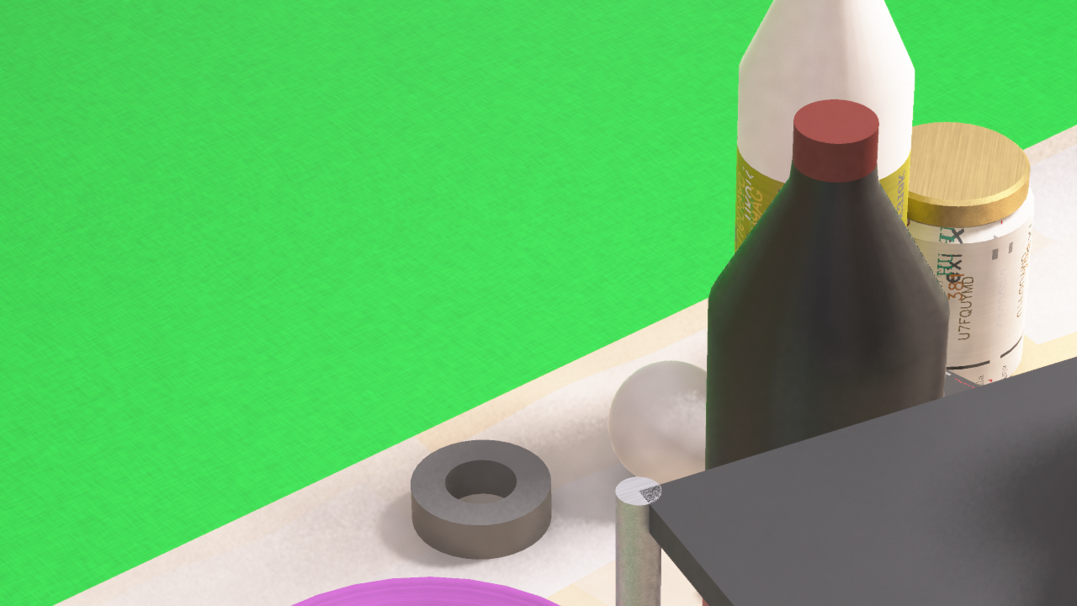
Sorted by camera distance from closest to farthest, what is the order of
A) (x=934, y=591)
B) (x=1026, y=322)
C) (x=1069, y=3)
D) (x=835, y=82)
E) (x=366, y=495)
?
(x=934, y=591) → (x=835, y=82) → (x=366, y=495) → (x=1026, y=322) → (x=1069, y=3)

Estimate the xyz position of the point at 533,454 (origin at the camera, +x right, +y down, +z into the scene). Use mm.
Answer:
(-2, 68, 1514)

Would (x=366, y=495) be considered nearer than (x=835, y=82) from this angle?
No

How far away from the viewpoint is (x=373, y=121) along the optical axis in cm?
340.7

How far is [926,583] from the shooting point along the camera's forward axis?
1093mm

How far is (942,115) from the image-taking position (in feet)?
11.159

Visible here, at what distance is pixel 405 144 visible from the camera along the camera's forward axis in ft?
11.056

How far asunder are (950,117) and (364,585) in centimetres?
205.0

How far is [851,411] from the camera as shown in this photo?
3.951ft

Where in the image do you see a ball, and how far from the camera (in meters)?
(660, 421), 1.488 meters

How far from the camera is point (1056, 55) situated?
3.496 metres

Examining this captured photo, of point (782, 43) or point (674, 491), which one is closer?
point (674, 491)

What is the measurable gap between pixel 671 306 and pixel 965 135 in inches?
61.89

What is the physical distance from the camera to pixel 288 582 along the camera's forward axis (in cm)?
147.2

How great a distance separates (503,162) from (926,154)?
1.808 meters

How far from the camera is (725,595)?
1089mm

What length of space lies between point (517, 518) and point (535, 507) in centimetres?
1.1

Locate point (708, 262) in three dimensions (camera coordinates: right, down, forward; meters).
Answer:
(0.160, -0.039, 3.188)
